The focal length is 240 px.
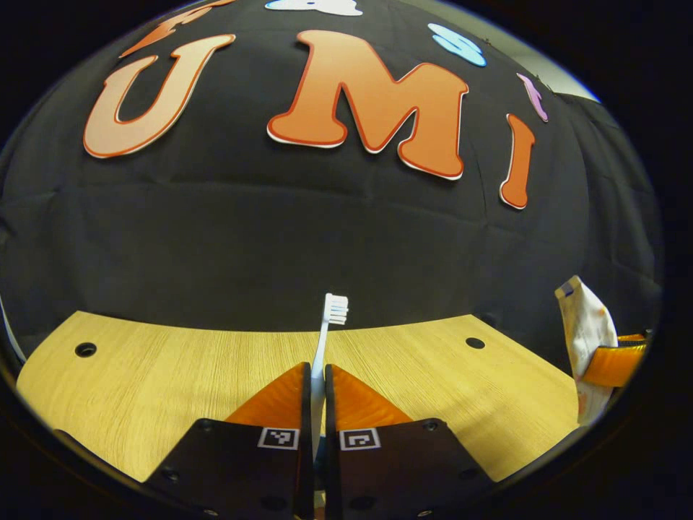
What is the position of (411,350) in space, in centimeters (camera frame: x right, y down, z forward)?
(15.3, 22.9, 47.2)

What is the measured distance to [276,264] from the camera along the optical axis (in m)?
0.394

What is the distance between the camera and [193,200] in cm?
29.8

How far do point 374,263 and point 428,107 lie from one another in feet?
1.286

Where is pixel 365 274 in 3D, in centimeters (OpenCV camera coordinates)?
(4.0, 3.3, 47.1)

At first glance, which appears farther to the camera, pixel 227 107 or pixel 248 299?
pixel 248 299

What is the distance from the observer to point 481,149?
0.417 metres

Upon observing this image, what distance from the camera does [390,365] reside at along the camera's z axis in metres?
0.414

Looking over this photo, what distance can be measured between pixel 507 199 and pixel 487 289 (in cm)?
34.0

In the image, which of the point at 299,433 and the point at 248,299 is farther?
the point at 248,299

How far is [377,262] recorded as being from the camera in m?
0.469

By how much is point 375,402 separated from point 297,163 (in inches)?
14.18

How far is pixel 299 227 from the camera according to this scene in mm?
380

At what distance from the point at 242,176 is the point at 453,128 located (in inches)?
17.07

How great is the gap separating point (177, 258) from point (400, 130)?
479mm

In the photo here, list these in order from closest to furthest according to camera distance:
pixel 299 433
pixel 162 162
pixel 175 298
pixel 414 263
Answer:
pixel 299 433, pixel 162 162, pixel 175 298, pixel 414 263

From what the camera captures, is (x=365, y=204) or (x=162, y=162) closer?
(x=162, y=162)

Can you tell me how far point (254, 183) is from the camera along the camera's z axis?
0.323 m

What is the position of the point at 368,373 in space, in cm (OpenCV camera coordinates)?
(4.7, 23.8, 38.4)

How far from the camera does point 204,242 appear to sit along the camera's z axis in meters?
0.333

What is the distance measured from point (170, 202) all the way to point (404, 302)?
21.38 inches

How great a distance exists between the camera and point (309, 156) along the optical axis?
0.332 meters

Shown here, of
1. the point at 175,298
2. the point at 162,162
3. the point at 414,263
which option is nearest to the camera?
the point at 162,162
